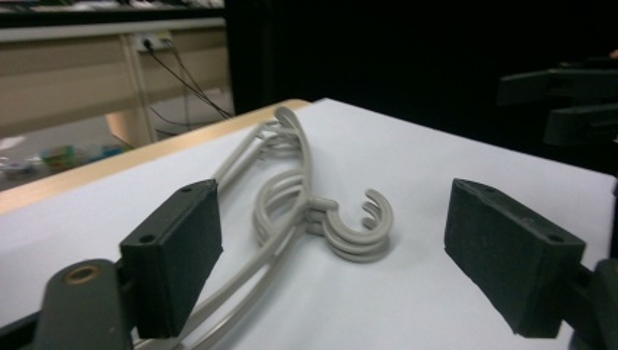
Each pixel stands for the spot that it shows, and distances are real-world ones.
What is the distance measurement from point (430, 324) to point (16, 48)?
1.562 m

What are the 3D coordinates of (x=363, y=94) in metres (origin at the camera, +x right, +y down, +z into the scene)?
(0.183, -0.272, 1.059)

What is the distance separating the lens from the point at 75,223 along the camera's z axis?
0.328 metres

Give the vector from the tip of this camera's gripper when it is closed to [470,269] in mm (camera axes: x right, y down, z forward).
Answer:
(37, 20, -22)

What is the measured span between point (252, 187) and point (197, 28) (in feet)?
4.828

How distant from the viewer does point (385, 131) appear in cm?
56.1

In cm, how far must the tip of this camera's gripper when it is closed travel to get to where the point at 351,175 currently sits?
32.0

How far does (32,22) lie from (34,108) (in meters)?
0.325

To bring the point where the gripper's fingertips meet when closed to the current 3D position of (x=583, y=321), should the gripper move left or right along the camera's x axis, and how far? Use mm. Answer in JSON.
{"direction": "right", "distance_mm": 46}

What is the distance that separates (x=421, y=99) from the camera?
3.020 ft

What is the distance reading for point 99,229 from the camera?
322mm

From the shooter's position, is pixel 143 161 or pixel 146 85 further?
pixel 146 85

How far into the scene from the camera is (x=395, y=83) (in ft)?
3.169

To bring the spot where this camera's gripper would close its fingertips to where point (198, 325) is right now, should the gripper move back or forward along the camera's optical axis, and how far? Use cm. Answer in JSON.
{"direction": "forward", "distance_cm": 11.8}

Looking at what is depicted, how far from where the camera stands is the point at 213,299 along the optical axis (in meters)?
0.230

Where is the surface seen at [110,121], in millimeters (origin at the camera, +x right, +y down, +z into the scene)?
(-1239, -333, 1956)

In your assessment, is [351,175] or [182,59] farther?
[182,59]

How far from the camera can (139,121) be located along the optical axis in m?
1.662

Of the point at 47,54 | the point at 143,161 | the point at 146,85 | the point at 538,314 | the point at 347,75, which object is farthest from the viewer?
the point at 146,85

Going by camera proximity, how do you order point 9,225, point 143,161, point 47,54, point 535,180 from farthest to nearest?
point 47,54
point 143,161
point 535,180
point 9,225

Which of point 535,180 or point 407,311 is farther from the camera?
point 535,180

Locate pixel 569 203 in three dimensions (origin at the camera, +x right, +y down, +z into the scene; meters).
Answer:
(0.318, 0.034, 0.383)

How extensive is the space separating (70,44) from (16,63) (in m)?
0.190

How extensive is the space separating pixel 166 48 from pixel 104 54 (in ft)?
0.886

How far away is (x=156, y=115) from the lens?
83.37 inches

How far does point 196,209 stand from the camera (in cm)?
8.0

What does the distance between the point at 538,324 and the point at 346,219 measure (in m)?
0.281
